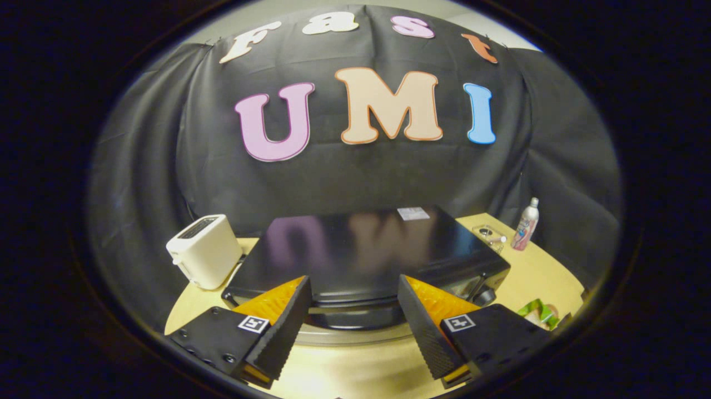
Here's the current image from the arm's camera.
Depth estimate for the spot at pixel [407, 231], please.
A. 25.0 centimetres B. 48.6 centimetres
A
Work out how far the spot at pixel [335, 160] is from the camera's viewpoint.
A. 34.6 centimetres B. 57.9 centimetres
B
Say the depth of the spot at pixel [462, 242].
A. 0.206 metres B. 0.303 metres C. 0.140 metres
A
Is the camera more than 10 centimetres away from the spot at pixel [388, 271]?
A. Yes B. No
A
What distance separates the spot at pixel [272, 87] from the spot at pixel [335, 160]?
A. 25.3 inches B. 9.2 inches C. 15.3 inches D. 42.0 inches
C
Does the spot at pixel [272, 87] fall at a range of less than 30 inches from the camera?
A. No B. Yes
B
